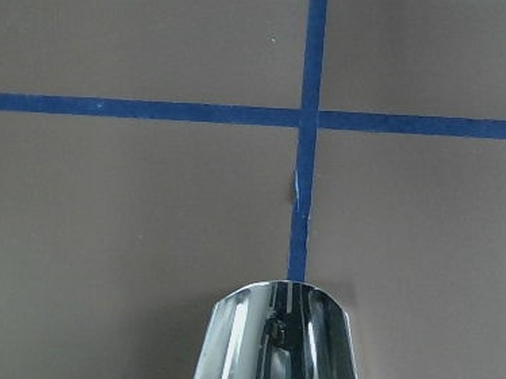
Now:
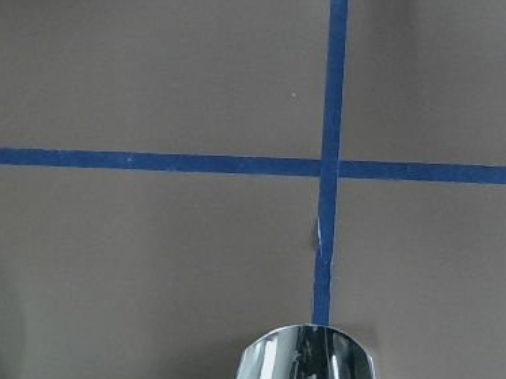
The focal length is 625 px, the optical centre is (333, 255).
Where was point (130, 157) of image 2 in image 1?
[100, 103]
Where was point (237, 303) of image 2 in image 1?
[210, 258]
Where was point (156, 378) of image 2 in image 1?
[124, 334]
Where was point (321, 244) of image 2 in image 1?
[298, 197]
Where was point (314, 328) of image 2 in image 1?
[289, 284]
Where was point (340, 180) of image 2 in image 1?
[319, 131]
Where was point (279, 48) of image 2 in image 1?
out of view
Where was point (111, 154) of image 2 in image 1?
[80, 100]
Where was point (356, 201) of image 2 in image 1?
[336, 153]
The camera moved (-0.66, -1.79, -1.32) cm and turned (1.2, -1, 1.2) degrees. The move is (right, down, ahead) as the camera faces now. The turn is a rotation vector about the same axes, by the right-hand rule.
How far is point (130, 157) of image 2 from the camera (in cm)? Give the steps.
Same point in image 1: (100, 103)
Lens distortion: small
Corrected for the turn = (100, 103) rotated by (-1.2, 1, -1.2) degrees = (110, 122)
Shift in y = 122 - 157 = -35 px
Pixels from centre = 122 - 255 = -133 px
Depth = (focal length × move down - pixels from centre × move ahead) / shift = (625 × (-1.79) - (-133) × (-1.32)) / (-35) = (-1118.75 - 175.56) / (-35) = -1294.31 / (-35) = 37.0 cm
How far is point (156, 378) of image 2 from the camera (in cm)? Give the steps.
Same point in image 1: (124, 334)
Lens distortion: small
Corrected for the turn = (124, 334) rotated by (-1.2, 1, -1.2) degrees = (137, 351)
Shift in y = 351 - 378 = -27 px
Pixels from centre = 351 - 255 = 96 px
Depth = (focal length × move down - pixels from centre × move ahead) / shift = (625 × (-1.79) - 96 × (-1.32)) / (-27) = (-1118.75 - (-126.72)) / (-27) = -992.03 / (-27) = 36.7 cm
